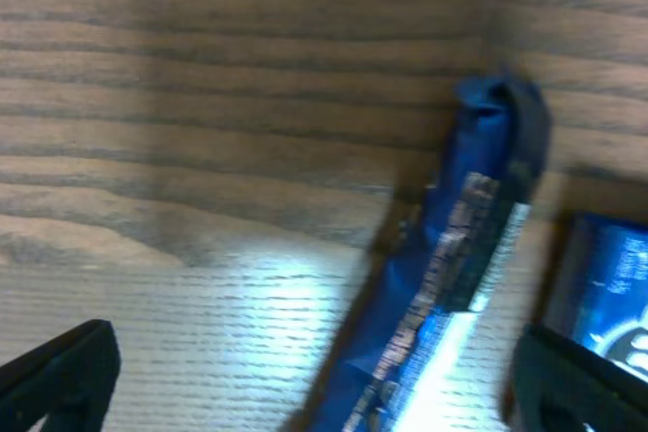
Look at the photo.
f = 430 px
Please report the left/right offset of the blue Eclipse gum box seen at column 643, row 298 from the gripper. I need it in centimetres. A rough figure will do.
9 to the right
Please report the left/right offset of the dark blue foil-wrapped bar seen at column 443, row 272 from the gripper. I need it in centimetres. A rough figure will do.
3 to the right
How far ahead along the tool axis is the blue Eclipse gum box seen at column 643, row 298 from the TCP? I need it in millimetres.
16
